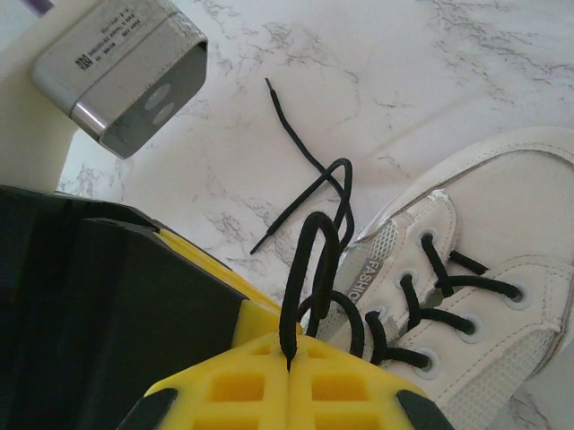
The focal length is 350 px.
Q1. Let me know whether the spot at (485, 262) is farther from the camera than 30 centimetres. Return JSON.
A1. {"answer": false}

